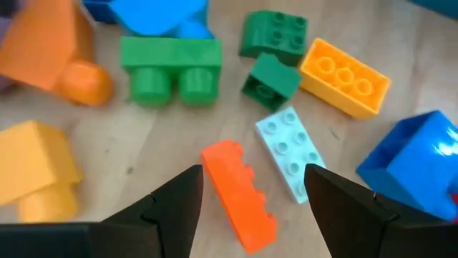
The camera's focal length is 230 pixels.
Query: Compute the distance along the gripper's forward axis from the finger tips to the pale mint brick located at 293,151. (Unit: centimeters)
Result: 5.4
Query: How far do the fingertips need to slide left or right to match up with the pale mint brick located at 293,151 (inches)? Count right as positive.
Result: 1.4
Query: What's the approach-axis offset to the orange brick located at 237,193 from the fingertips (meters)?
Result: 0.019
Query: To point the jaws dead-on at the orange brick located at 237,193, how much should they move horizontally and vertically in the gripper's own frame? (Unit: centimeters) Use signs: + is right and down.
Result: -0.6, 2.5
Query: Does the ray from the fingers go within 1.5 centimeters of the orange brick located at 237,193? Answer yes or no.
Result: no
